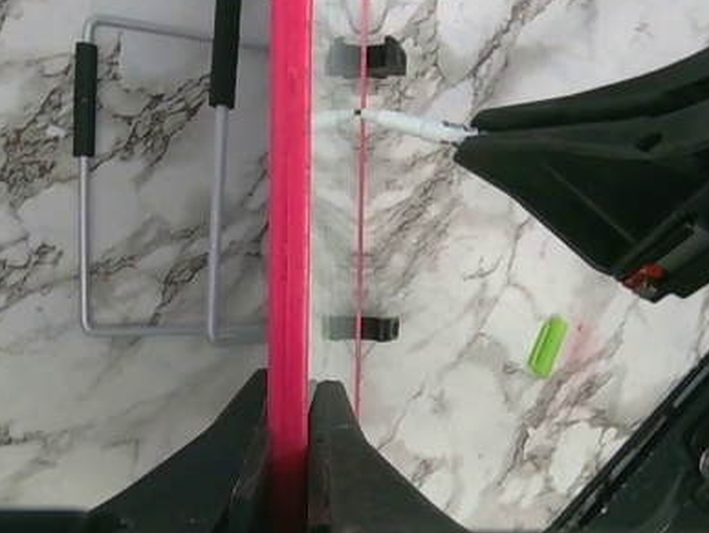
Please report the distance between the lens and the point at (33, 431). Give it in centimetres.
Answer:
approx. 33.6 cm
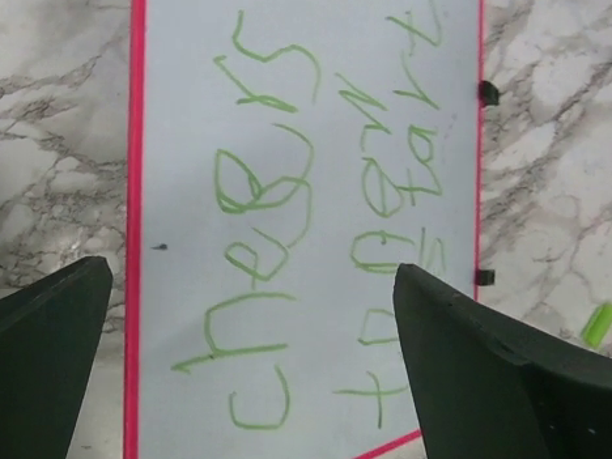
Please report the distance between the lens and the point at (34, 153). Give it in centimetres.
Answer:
approx. 36.8 cm
